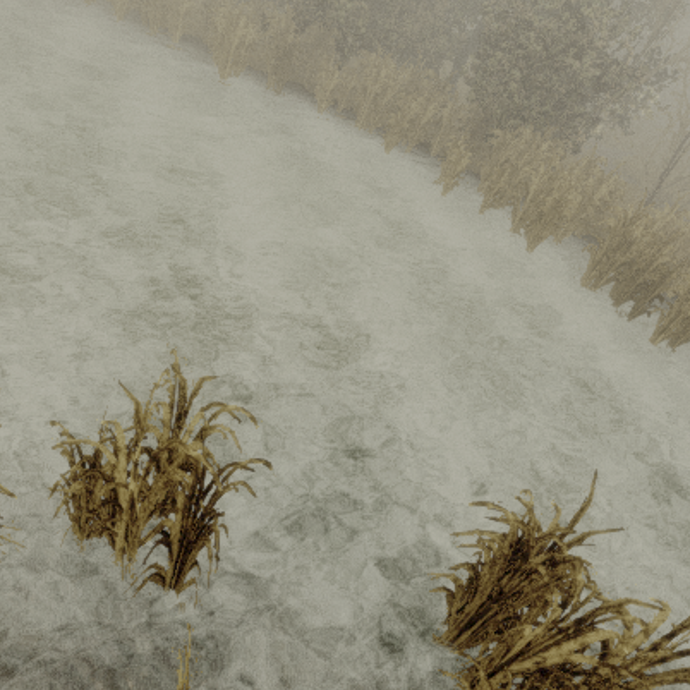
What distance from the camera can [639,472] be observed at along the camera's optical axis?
8130 mm

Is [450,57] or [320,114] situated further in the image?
[450,57]

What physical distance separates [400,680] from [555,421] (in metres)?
5.15

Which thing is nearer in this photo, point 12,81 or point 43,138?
point 43,138

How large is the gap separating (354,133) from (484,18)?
460cm

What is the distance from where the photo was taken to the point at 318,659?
411 centimetres

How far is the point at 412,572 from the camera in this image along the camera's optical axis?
5.20 meters

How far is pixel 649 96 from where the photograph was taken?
2271 centimetres

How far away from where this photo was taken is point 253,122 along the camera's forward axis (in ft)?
48.0

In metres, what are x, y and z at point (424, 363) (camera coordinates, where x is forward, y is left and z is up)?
(8.42, -1.14, -0.31)

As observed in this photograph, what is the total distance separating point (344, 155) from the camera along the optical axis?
15095 millimetres

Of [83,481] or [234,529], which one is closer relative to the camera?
[83,481]

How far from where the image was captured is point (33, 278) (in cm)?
660

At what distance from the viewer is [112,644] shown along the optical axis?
3562mm

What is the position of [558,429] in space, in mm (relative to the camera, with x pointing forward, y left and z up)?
(8270, -3029, -1277)

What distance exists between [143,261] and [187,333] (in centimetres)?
168

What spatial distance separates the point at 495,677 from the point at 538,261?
11080 mm

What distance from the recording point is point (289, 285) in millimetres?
8815

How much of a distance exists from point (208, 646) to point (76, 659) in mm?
957

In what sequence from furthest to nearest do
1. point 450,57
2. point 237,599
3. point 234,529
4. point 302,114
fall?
point 450,57, point 302,114, point 234,529, point 237,599

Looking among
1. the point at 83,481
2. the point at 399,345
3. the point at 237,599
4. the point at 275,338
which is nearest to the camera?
the point at 83,481

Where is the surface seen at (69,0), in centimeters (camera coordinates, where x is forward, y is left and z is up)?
(1756, 857, 1047)

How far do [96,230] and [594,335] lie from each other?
30.4ft
